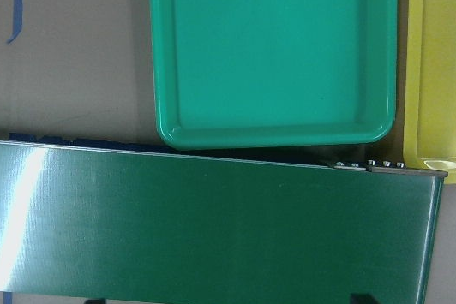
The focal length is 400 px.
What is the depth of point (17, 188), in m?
0.387
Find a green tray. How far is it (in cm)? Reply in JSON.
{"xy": [275, 46], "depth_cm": 43.1}
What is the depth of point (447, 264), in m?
0.468
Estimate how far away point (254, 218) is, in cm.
39.1
